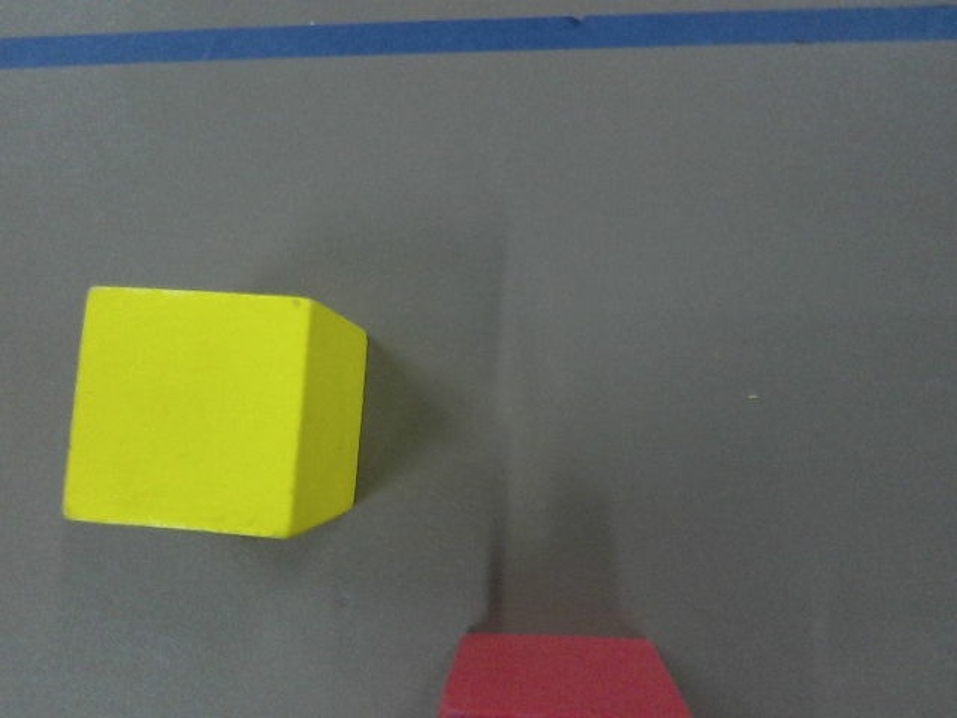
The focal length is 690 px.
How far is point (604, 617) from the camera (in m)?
0.184
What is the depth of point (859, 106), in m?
0.189
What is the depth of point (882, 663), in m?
0.177
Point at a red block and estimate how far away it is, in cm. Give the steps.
Pixel: (506, 673)
Endpoints: (450, 675), (669, 675)
Size in the image = 669 - 450 = 219 px
True size ≈ 4.9 cm
Depth = focal length · true size / size in the image = 690 · 4.9 / 219 = 15.4 cm
